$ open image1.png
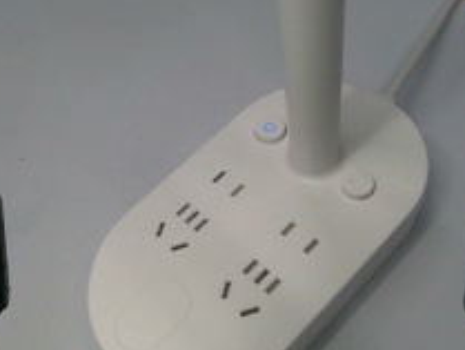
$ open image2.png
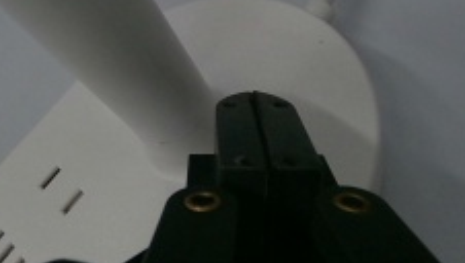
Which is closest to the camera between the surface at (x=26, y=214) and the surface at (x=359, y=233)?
Comparing how far the surface at (x=26, y=214) and the surface at (x=359, y=233) are from the camera, the nearer is the surface at (x=359, y=233).
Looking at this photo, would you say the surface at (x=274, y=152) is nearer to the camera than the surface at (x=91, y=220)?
yes
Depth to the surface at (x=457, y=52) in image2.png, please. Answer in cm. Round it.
The scene depth at the surface at (x=457, y=52) in image2.png is 15 cm.
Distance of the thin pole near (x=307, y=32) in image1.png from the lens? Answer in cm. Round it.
The range from the camera to the thin pole near (x=307, y=32) in image1.png is 16 cm.
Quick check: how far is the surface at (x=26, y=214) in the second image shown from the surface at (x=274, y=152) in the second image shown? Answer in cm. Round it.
The surface at (x=26, y=214) in the second image shown and the surface at (x=274, y=152) in the second image shown are 9 cm apart.
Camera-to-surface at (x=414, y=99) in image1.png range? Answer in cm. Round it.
The surface at (x=414, y=99) in image1.png is at a depth of 28 cm.
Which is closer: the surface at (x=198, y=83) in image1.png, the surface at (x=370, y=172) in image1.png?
Comparing the surface at (x=198, y=83) in image1.png and the surface at (x=370, y=172) in image1.png, the smaller distance from the camera belongs to the surface at (x=370, y=172) in image1.png.
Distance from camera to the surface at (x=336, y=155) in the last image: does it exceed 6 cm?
yes
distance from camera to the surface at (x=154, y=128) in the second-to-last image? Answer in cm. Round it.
The picture puts the surface at (x=154, y=128) in the second-to-last image at a depth of 30 cm.
